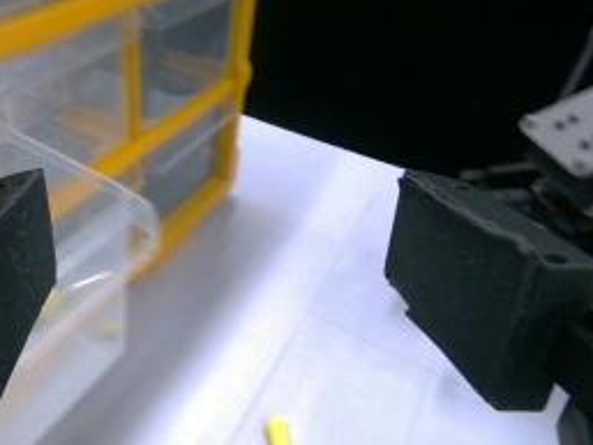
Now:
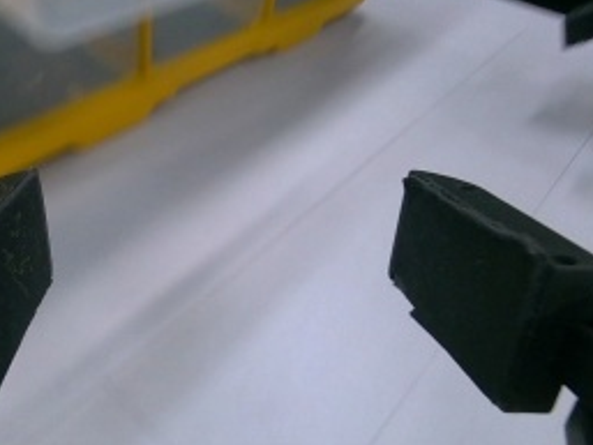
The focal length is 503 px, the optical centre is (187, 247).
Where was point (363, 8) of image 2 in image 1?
[233, 192]
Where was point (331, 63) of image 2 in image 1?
[207, 271]
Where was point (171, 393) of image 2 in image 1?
out of view
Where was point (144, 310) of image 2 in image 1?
out of view
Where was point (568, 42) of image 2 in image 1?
hidden
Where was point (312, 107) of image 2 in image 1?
[193, 338]
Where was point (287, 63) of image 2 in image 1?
[165, 280]
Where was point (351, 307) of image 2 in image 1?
out of view
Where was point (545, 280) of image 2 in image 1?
on the gripper
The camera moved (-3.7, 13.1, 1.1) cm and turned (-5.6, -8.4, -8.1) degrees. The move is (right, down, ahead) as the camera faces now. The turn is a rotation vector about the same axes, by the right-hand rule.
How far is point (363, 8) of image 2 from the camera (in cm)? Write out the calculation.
Match in image 1: (233, 192)
Lens distortion: small
Corrected for the turn = (233, 192) rotated by (5.6, 8.4, 8.1) degrees = (321, 152)
Shift in y = 152 − 8 = 144 px
Pixels from centre = 152 − 247 = -95 px
Depth = (focal length × move down − pixels from centre × move ahead) ÷ shift = (503 × 13.1 − (-95) × 1.1) ÷ 144 = (6589.3 − (-104.5)) ÷ 144 = 6693.8 ÷ 144 = 46.5 cm
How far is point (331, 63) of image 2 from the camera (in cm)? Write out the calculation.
Match in image 1: (207, 271)
Lens distortion: small
Corrected for the turn = (207, 271) rotated by (5.6, 8.4, 8.1) degrees = (281, 230)
Shift in y = 230 − 63 = 167 px
Pixels from centre = 230 − 247 = -17 px
Depth = (focal length × move down − pixels from centre × move ahead) ÷ shift = (503 × 13.1 − (-17) × 1.1) ÷ 167 = (6589.3 − (-18.7)) ÷ 167 = 6608 ÷ 167 = 39.6 cm
